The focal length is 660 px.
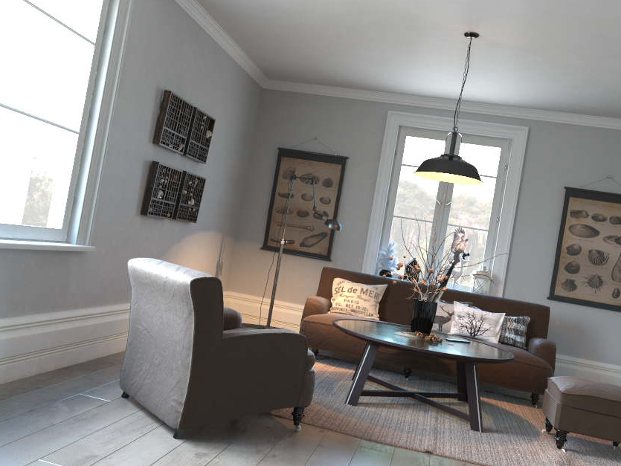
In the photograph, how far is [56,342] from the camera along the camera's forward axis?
399cm

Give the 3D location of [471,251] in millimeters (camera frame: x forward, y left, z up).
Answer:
(6862, -1657, -191)

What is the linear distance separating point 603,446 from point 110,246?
3.60 metres

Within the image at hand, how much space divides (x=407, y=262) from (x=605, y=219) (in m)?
1.96

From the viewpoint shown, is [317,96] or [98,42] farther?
[317,96]

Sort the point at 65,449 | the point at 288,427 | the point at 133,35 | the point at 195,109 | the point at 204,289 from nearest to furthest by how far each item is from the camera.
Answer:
the point at 65,449 → the point at 204,289 → the point at 288,427 → the point at 133,35 → the point at 195,109

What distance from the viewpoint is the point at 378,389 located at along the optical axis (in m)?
5.07

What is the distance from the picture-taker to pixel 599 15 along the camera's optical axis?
13.6 ft

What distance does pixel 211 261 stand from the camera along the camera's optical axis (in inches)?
261

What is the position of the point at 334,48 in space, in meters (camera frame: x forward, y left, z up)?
(5.73, -0.21, 1.61)

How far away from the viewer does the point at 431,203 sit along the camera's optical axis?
274 inches

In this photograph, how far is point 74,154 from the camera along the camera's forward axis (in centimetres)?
400

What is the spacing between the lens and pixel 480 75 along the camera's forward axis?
19.1ft

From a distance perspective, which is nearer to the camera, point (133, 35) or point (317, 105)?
point (133, 35)

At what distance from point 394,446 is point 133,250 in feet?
7.87

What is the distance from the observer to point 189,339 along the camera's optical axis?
3151mm

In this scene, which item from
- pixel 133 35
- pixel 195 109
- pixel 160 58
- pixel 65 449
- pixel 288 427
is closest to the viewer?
pixel 65 449

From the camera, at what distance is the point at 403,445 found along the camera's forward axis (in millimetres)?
3686

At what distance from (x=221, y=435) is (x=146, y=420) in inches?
15.5

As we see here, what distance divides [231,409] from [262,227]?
4084mm

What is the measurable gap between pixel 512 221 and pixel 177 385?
451 cm

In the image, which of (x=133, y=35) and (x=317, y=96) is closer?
(x=133, y=35)

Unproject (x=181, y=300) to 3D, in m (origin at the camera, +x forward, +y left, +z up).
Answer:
(3.18, 0.63, -0.33)
